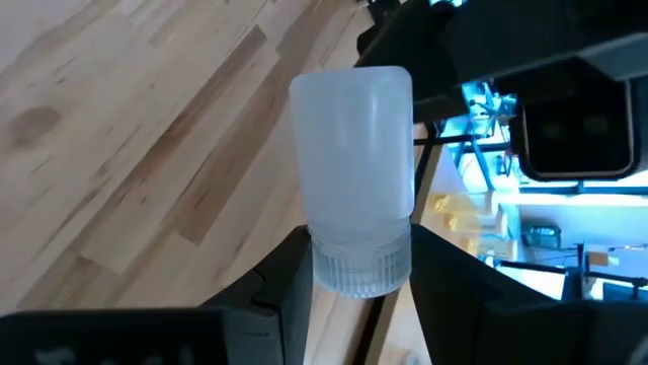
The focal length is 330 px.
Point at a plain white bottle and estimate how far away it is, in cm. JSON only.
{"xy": [351, 105], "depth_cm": 8.3}
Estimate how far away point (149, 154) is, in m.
0.275
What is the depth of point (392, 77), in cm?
8.3
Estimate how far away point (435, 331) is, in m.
0.080
